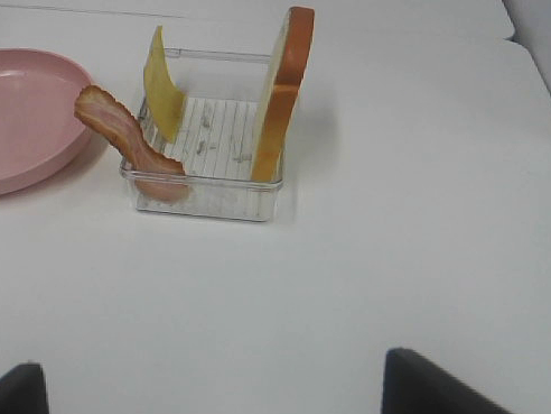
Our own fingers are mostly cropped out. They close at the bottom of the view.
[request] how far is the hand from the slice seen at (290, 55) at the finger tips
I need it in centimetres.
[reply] I'd put it at 36 centimetres.
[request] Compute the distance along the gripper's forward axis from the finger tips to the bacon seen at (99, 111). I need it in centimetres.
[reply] 36 centimetres in the pointing direction.
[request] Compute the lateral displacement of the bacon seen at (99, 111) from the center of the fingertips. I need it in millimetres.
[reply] Close to 78 millimetres left.
